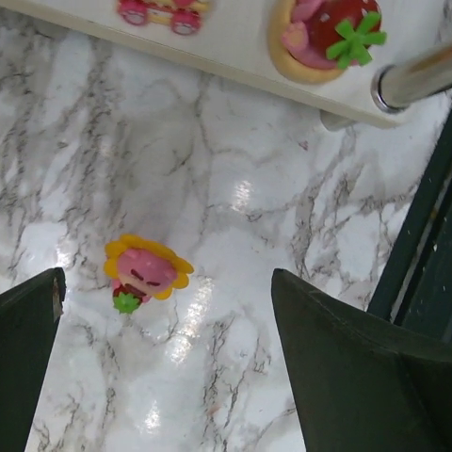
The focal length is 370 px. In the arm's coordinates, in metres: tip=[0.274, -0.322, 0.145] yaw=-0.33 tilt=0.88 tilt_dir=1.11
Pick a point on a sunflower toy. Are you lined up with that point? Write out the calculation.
Sunflower toy: pixel (145, 268)
Going straight down, the gripper lands at: (152, 261)
Gap right in the picture ≈ -0.004 m
Gap up in the picture ≈ -0.004 m
Picture right, in the arm's axes = (cos(yaw), sin(yaw)) = (cos(-0.33), sin(-0.33)) = (0.946, -0.324)
Picture up, in the arm's axes = (-sin(yaw), cos(yaw)) = (0.324, 0.946)
Move = gap right × picture right + gap up × picture up = -0.004 × (0.946, -0.324) + (-0.004) × (0.324, 0.946) = (-0.005, -0.002) m
Target = tip + move = (0.274, -0.322) + (-0.005, -0.002) = (0.269, -0.324) m
Distance to move = √((-0.005)² + (-0.002)²) = 0.005 m
Lined up (within 0.02 m)? 0.005 < 0.02, so yes
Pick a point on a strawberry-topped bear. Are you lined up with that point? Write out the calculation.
Strawberry-topped bear: pixel (329, 33)
Going straight down, the gripper lands at: (152, 261)
Gap right in the picture ≈ 0.079 m
Gap up in the picture ≈ 0.112 m
Picture right, in the arm's axes = (cos(yaw), sin(yaw)) = (cos(-0.33), sin(-0.33)) = (0.946, -0.324)
Picture up, in the arm's axes = (-sin(yaw), cos(yaw)) = (0.324, 0.946)
Move = gap right × picture right + gap up × picture up = 0.079 × (0.946, -0.324) + 0.112 × (0.324, 0.946) = (0.111, 0.080) m
Target = tip + move = (0.274, -0.322) + (0.111, 0.080) = (0.385, -0.242) m
Distance to move = √(0.111² + 0.080²) = 0.137 m
Lined up (within 0.02 m)? 0.137 ≥ 0.02, so no
